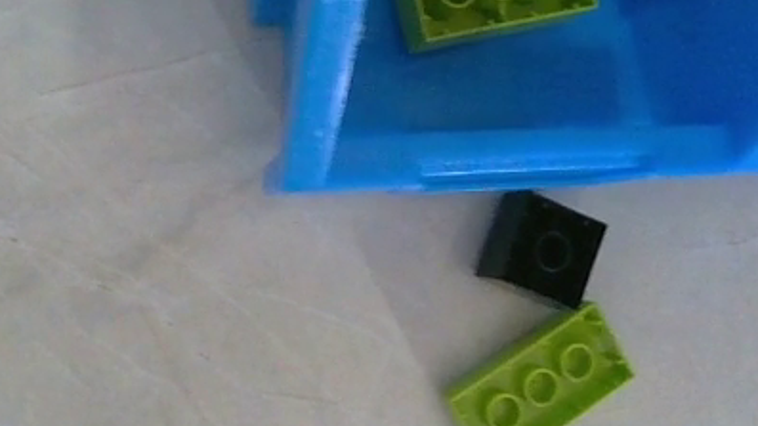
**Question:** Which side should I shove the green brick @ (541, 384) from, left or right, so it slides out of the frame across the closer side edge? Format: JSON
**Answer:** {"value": "left"}

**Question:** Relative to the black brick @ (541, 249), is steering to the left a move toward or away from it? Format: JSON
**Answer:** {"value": "away from"}

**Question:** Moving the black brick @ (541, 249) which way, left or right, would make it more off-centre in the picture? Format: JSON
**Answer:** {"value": "right"}

